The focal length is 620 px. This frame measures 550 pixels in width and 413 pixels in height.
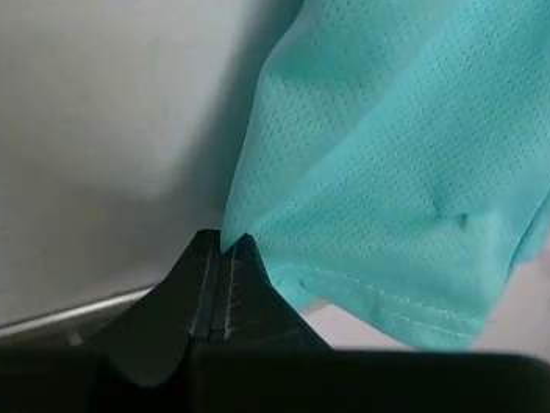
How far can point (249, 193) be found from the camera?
137 mm

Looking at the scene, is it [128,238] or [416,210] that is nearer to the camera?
[128,238]

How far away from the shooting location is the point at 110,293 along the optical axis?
6.18 inches

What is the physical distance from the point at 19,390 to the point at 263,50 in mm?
97

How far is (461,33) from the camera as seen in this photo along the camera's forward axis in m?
0.140

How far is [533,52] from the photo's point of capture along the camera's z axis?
0.152 meters

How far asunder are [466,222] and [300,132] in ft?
0.243

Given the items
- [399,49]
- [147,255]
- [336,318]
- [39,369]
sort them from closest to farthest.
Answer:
[39,369] < [399,49] < [147,255] < [336,318]

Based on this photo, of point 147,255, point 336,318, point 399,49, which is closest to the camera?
point 399,49

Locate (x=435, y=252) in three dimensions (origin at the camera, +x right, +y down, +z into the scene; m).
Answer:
(0.046, 0.013, 0.182)

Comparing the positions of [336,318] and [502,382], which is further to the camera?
[336,318]

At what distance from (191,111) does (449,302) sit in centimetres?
11.3

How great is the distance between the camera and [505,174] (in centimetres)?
17.0

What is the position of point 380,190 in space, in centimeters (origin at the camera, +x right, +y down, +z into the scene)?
(2.7, -0.4, 16.0)

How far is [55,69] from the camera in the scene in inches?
3.90

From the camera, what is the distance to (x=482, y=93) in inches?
6.09

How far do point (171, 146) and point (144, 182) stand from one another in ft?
0.036

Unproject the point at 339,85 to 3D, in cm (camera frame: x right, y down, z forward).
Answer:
(1.3, -2.5, 12.5)

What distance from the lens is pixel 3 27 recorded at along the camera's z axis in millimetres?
89

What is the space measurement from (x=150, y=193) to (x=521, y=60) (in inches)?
3.78

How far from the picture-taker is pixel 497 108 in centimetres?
15.9
